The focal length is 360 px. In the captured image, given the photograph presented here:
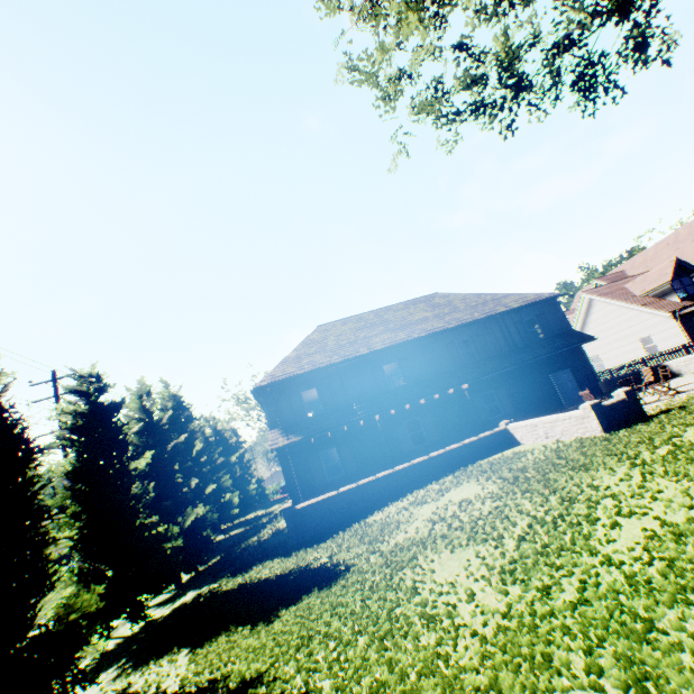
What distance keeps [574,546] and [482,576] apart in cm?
140

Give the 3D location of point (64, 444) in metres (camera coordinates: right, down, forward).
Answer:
(-11.03, 3.83, 14.16)

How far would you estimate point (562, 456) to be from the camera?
32.4 feet

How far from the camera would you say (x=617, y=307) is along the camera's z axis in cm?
2837

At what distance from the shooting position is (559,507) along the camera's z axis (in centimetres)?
678

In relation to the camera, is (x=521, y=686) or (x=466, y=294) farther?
(x=466, y=294)

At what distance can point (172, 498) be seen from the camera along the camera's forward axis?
64.2 feet

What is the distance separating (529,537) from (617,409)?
7.48 m

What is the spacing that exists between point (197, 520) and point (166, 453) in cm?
405

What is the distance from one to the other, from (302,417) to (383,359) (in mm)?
5784

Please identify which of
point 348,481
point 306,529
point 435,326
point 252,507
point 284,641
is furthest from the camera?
point 252,507

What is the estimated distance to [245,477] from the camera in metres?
40.4

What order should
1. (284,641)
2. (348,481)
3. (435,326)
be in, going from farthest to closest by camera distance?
(435,326), (348,481), (284,641)

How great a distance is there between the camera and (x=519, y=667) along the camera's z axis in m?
3.44

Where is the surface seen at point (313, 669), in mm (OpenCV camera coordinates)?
(-480, 4745, 5208)

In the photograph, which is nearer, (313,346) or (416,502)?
(416,502)

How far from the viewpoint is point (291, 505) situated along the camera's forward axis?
1368 cm

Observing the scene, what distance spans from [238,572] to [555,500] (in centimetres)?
1272

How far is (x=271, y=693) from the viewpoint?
530 cm

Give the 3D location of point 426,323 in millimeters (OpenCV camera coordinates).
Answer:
(5206, -1455, 23455)

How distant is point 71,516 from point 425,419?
1645cm

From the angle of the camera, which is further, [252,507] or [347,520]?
[252,507]

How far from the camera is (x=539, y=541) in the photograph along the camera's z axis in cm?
564
